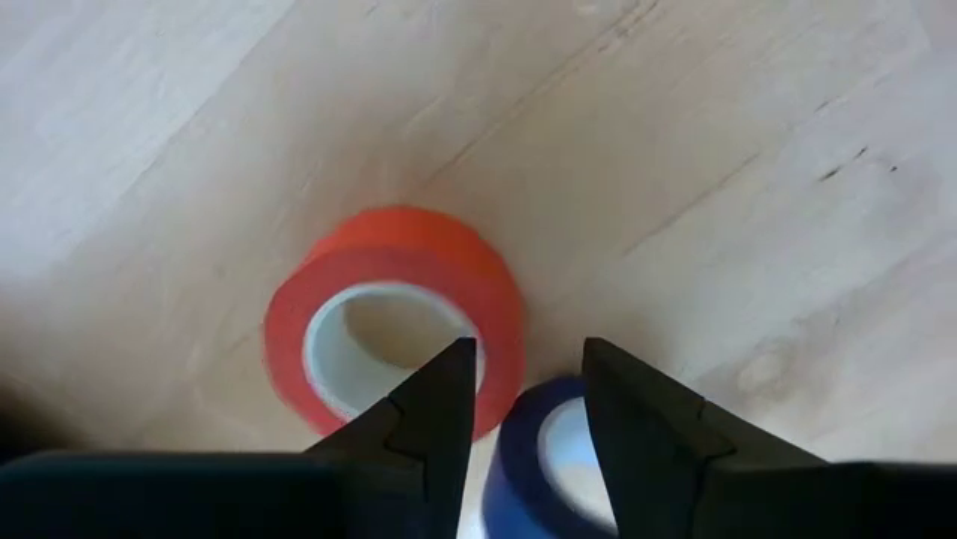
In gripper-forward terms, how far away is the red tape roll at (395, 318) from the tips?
approximately 0.9 in
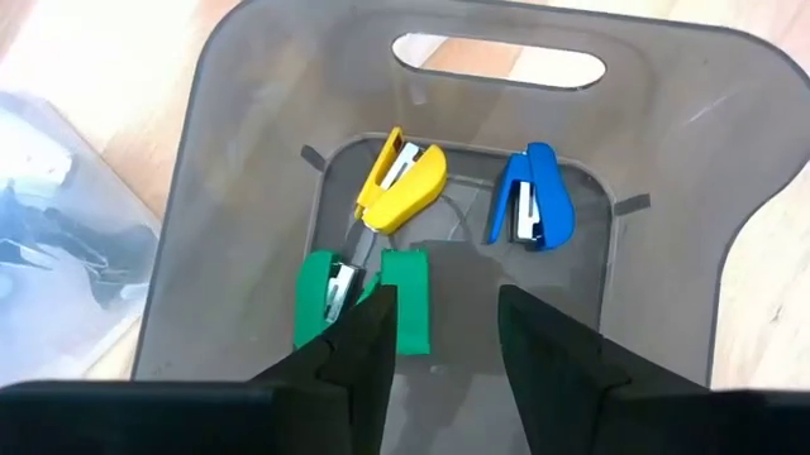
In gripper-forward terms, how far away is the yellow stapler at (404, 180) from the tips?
approximately 2.2 in
